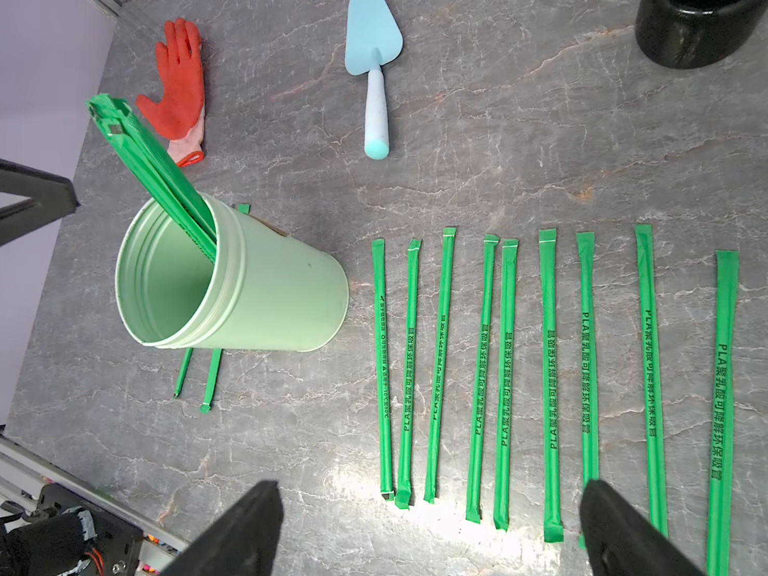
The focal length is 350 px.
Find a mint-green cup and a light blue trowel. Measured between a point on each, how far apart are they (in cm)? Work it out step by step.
Mint-green cup: pixel (266, 298), depth ≈ 27.8 cm
Light blue trowel: pixel (374, 42), depth ≈ 39.9 cm
Difference in the image plane ≈ 28.1 cm
Depth difference = 39.9 − 27.8 = 12.1 cm
Straight-line distance = √(difference in the image plane² + depth difference²) = √(28.1² + 12.1²) = 30.6 cm
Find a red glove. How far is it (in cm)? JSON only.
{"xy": [176, 116], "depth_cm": 50.1}
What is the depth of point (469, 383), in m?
0.32
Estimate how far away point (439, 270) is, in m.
0.34
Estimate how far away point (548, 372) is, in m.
0.30
